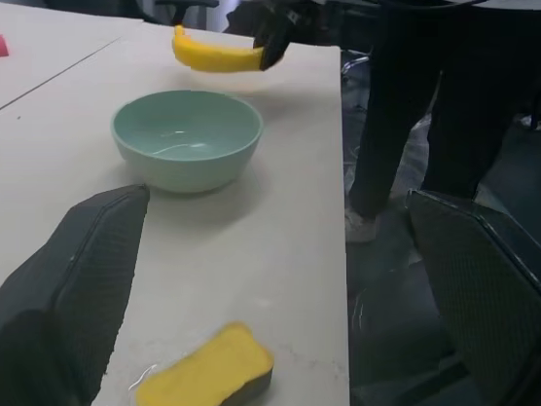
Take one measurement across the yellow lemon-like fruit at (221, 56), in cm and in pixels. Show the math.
Physical size ≈ 11.7 cm
Edges: (172, 43), (259, 67)
Size in the image = sqrt((259 - 172)^2 + (67 - 43)^2) = 90 px
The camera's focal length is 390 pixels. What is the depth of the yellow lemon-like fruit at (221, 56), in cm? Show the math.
Distance from the camera = focal length * physical size / size in the image = 390 * 11.7 / 90 = 50.7 cm
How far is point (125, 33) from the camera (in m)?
0.71
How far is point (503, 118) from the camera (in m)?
0.79
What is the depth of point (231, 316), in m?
0.24
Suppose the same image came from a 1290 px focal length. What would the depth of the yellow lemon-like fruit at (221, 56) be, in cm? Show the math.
Distance from the camera = focal length * physical size / size in the image = 1290 * 11.7 / 90 = 167.7 cm
